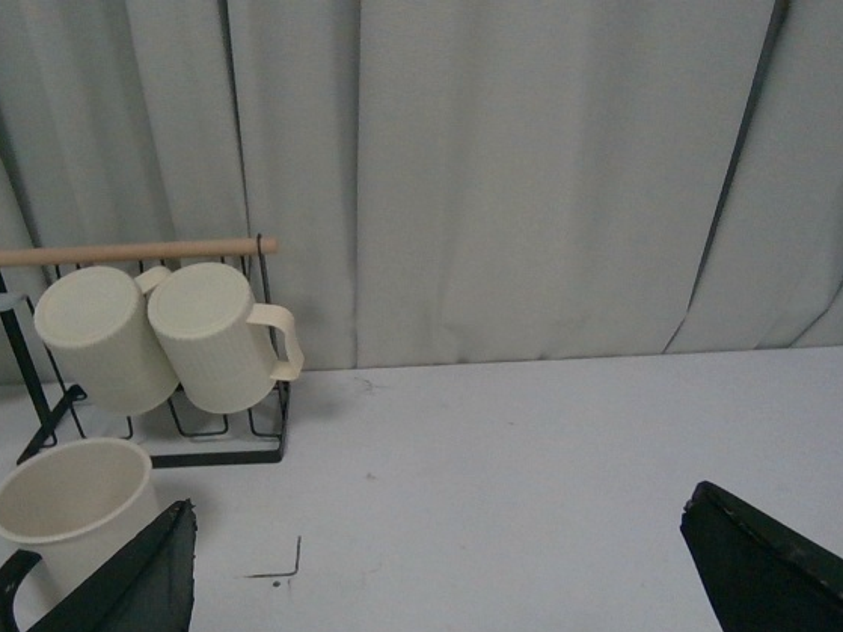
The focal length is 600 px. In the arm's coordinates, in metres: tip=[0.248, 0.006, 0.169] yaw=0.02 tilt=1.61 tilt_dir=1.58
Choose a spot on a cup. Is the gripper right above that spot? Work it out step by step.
Cup: pixel (71, 498)
Spot straight below the gripper: below the image
Offset right in the image ≈ -0.216 m
Offset up in the image ≈ 0.241 m
Image right, in the arm's axes = (cos(yaw), sin(yaw)) = (cos(0.02), sin(0.02)) = (1.000, 0.020)
Image up, in the arm's axes = (-sin(yaw), cos(yaw)) = (-0.020, 1.000)
Move = offset right × image right + offset up × image up = -0.216 × (1.000, 0.020) + 0.241 × (-0.020, 1.000) = (-0.221, 0.237) m
New position = tip + move = (0.248, 0.006) + (-0.221, 0.237) = (0.027, 0.243) m
Distance to move = √((-0.221)² + 0.237²) = 0.324 m
Lined up (within 0.02 m)? 0.324 ≥ 0.02, so no
